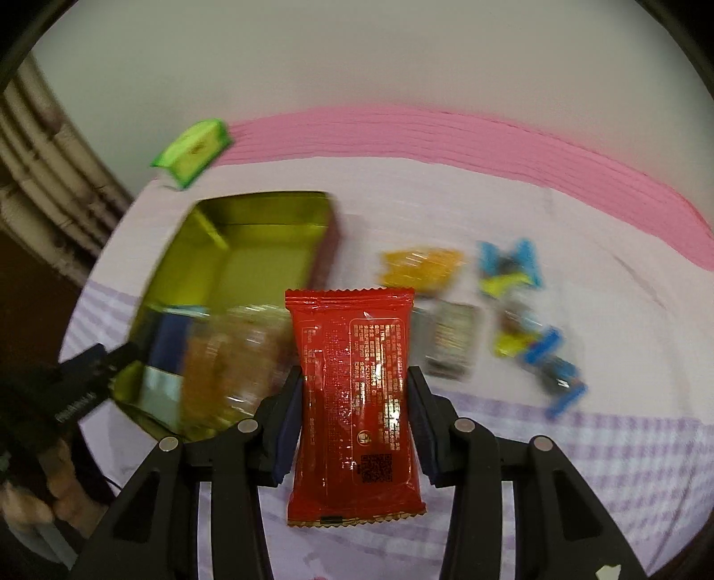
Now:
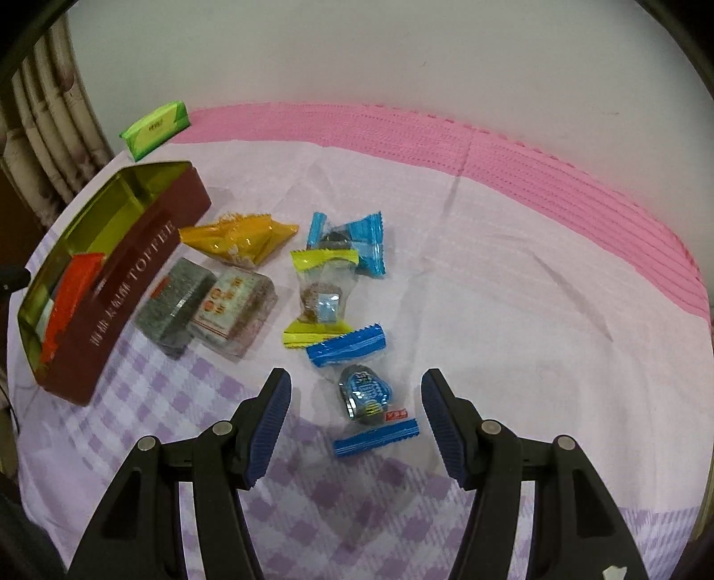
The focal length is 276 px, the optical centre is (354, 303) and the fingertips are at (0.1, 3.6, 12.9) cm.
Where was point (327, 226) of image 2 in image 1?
[499, 255]
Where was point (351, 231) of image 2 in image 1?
[519, 258]
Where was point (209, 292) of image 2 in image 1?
[431, 328]
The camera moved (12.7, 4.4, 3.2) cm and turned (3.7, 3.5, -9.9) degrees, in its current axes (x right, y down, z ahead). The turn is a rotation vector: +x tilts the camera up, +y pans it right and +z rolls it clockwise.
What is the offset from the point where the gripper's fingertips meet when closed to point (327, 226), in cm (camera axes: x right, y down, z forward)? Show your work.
Same point in image 1: (499, 255)
Lens distortion: too large to triangulate
Depth by eye ≈ 17.7 cm
Right of the camera = (x − centre x) × depth / focal length = (327 − 354) × 17.7 / 276 = -1.7 cm
Down from the camera = (y − centre y) × depth / focal length = (226 − 303) × 17.7 / 276 = -4.9 cm
Offset = (right, down, depth) − fingertips = (-1.7, -4.9, 17.7) − (0.1, 3.6, 12.9) = (-1.8, -8.5, 4.8) cm
Between the fingers? no
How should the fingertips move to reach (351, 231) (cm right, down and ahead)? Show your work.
Same point in image 1: (519, 258)
Lens distortion: too large to triangulate
Depth by eye ≈ 17.2 cm
Right of the camera = (x − centre x) × depth / focal length = (351 − 354) × 17.2 / 276 = -0.2 cm
Down from the camera = (y − centre y) × depth / focal length = (231 − 303) × 17.2 / 276 = -4.5 cm
Offset = (right, down, depth) − fingertips = (-0.2, -4.5, 17.2) − (0.1, 3.6, 12.9) = (-0.3, -8.1, 4.3) cm
Between the fingers? no
